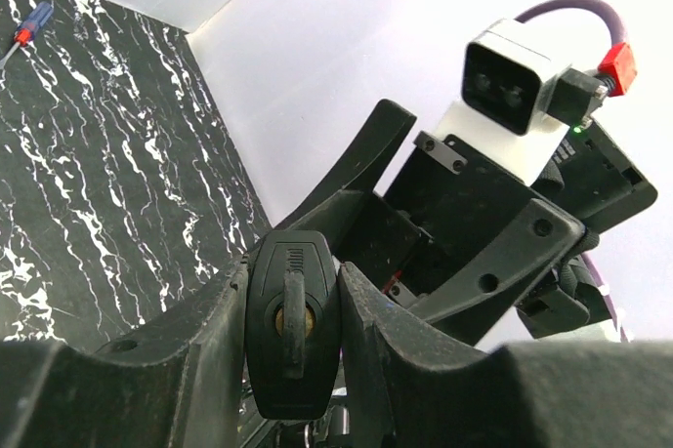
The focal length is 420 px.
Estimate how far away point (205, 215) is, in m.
0.703
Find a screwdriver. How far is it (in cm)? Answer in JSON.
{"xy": [35, 20], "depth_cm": 55.5}
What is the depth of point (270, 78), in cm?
86.0
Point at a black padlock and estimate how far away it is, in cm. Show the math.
Position in the image: (291, 316)
Edge pixels: (293, 230), (293, 419)
Span in the image = 419 - 230 = 189 px
Physical span ≈ 5.6 cm
Depth = focal length · physical span / span in the image = 420 · 5.6 / 189 = 12.4 cm
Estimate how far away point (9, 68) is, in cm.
50.4
